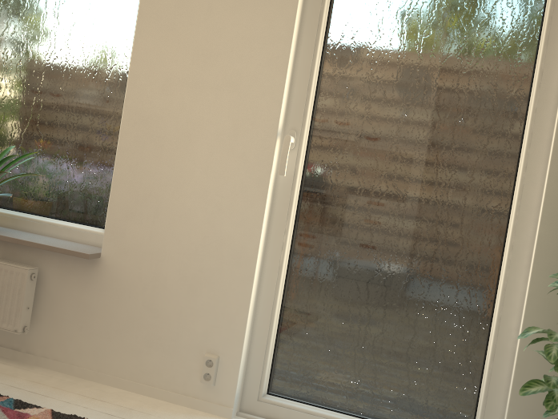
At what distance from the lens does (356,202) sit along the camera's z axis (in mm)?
2759

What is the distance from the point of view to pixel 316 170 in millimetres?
2801

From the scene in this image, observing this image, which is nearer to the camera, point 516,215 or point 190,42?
point 516,215

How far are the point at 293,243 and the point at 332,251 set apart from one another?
16 centimetres

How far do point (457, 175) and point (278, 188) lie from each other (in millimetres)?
687

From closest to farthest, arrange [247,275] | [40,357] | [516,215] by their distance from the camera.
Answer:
[516,215] < [247,275] < [40,357]

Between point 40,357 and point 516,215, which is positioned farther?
point 40,357

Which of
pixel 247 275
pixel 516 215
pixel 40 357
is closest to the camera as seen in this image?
pixel 516 215

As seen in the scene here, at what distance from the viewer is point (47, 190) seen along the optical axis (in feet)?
10.5

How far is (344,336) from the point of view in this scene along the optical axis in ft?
9.11

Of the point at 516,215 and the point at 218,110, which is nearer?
the point at 516,215

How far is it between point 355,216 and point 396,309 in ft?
1.27

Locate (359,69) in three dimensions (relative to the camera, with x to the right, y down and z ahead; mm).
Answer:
(311, -545, 2751)

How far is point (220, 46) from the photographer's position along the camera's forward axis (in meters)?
2.78

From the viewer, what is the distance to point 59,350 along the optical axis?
299 cm

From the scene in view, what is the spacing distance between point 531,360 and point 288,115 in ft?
4.12

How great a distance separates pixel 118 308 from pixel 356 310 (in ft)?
3.19

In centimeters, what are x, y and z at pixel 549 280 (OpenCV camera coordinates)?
(93, 24, 246)

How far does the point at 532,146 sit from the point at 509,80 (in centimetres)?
26

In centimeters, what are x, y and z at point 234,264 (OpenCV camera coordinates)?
(-18, 22, 277)

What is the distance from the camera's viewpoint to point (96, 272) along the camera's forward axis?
2943mm

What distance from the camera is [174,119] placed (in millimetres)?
2840

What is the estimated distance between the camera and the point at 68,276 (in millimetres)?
2979
